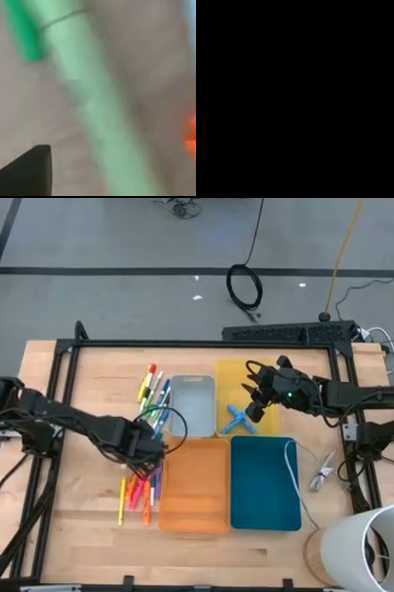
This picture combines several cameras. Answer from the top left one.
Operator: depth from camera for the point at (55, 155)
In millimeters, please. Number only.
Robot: 157
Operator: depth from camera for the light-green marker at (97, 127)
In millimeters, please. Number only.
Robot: 150
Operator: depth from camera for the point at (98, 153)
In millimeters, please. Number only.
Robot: 153
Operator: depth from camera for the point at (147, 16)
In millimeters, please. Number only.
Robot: 138
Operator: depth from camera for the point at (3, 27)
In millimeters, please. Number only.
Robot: 147
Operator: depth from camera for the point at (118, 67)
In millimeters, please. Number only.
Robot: 144
